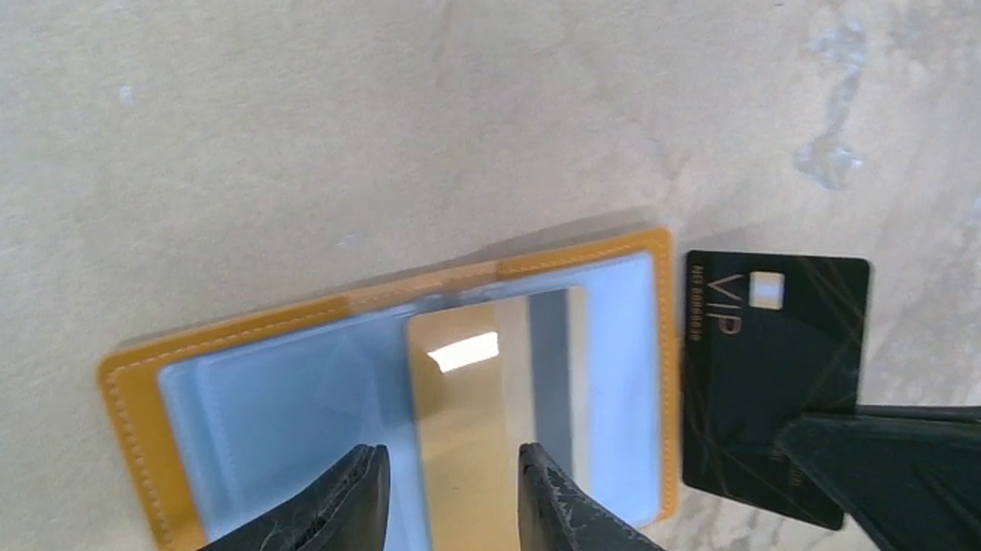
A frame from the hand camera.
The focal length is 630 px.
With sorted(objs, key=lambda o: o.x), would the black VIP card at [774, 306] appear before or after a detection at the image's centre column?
after

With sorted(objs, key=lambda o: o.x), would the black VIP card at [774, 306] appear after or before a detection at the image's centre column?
after

